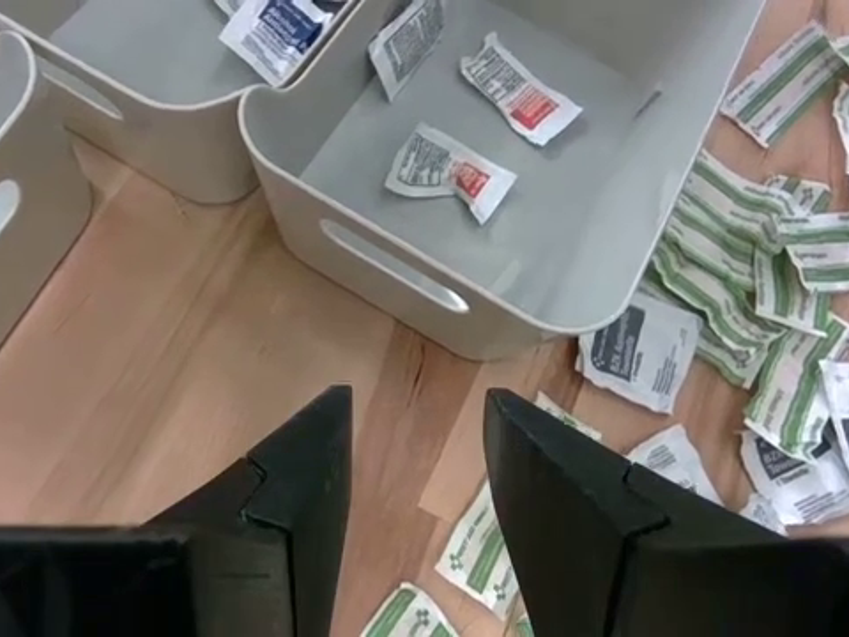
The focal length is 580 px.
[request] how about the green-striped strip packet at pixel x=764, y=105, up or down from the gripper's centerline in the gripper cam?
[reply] Up.
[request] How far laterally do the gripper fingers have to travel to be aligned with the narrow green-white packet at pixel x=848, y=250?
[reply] Right by 22.7 cm.
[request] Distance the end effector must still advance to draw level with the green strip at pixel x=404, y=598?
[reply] 7.2 cm.
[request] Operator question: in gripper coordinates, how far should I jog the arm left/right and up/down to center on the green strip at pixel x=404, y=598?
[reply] Right by 0.3 cm; down by 11.7 cm.
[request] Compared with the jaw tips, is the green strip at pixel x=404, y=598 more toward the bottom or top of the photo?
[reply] Bottom.
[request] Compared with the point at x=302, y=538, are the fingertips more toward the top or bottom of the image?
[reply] Top.
